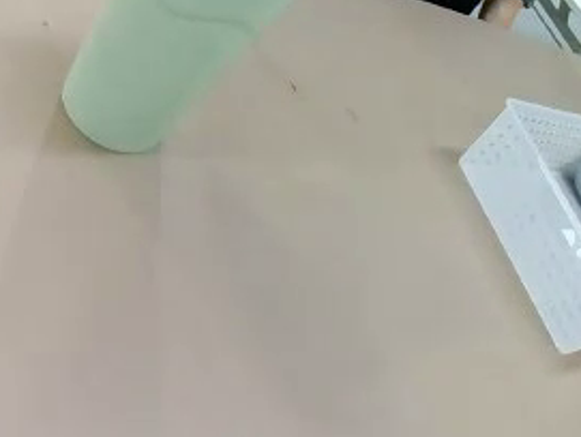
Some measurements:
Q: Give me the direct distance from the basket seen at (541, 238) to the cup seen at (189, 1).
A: approx 0.359 m
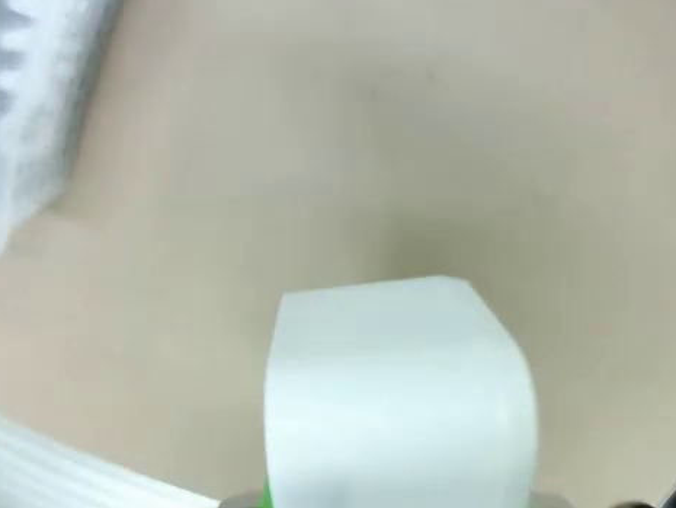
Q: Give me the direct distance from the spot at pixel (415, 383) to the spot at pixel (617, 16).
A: approx 0.222 m
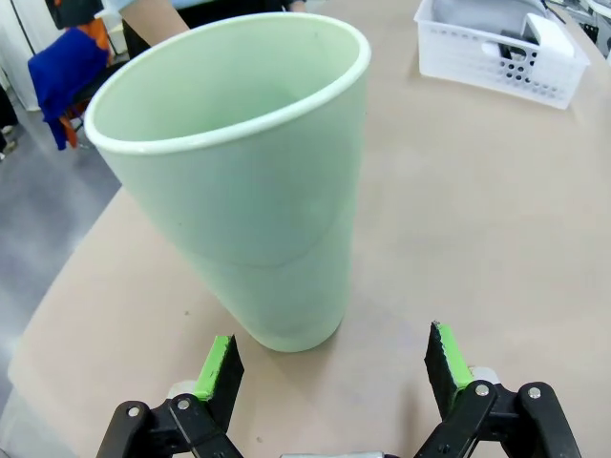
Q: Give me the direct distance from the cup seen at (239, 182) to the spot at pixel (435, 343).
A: approx 0.103 m
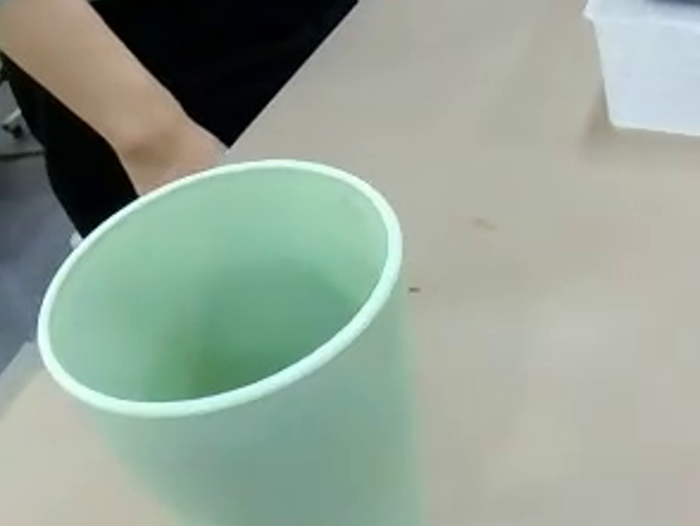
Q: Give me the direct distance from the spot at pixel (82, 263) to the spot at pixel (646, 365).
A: approx 0.244 m
